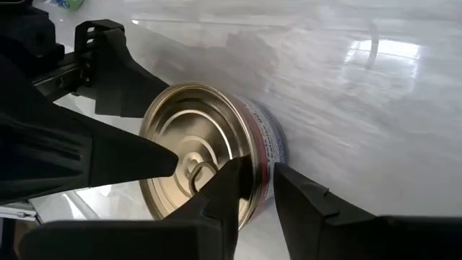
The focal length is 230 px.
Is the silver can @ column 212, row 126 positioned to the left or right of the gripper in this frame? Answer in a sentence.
In this image, the silver can @ column 212, row 126 sits on the gripper's left.
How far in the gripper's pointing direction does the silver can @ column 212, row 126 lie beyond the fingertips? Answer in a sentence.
For the fingertips to be even with the silver can @ column 212, row 126, the arm must advance 0.7 centimeters.
